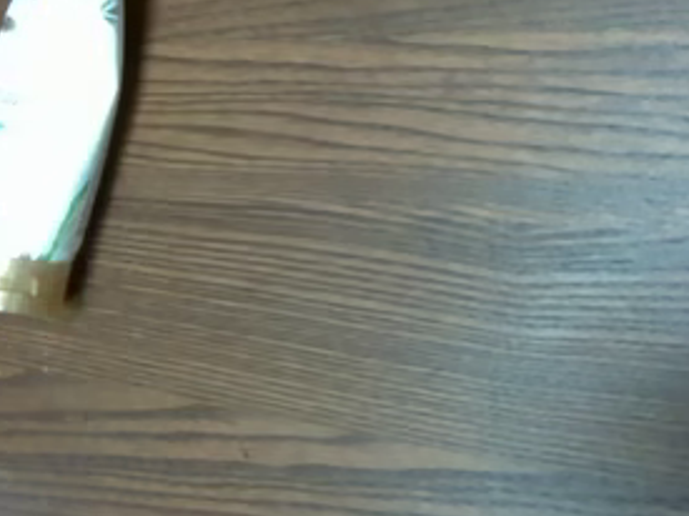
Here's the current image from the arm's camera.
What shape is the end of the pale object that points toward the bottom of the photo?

It narrows to a short, blunt end with a flat edge.

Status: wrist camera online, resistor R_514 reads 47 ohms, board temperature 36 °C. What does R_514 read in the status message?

R_514 reads 47 ohms.

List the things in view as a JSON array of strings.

["wood-grain surface", "white object with green marks and a tan end"]

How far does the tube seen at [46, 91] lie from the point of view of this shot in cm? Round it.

36

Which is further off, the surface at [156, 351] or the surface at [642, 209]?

surface at [156, 351]

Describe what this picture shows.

A blurry close view of a brown wood-grain surface, with part of a shiny white object with green marks and a tan end at the upper left.

